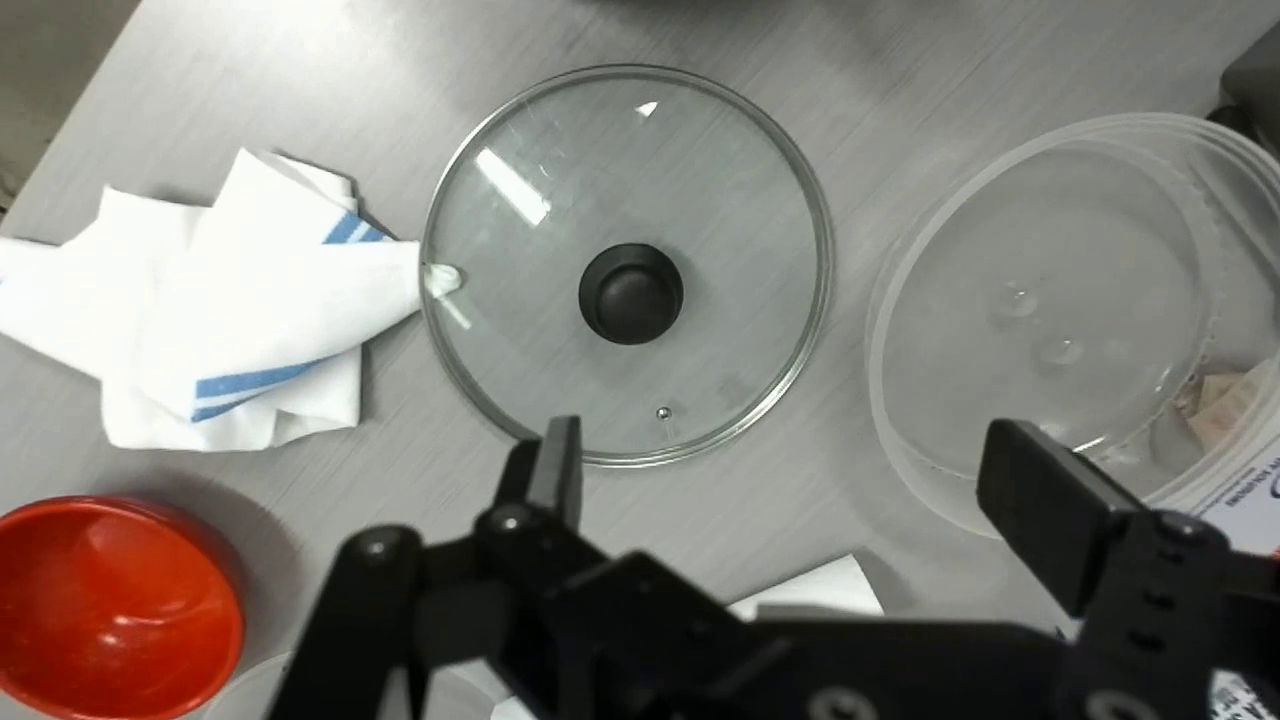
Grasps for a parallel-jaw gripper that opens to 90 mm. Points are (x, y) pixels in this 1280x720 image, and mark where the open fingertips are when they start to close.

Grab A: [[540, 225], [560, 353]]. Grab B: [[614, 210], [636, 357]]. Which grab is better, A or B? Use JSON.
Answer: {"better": "B", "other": "misses"}

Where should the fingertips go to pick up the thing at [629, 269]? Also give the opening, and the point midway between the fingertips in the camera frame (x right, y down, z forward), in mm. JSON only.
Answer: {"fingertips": [[560, 299], [697, 273]], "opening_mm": 80, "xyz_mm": [-7, -44, 420]}

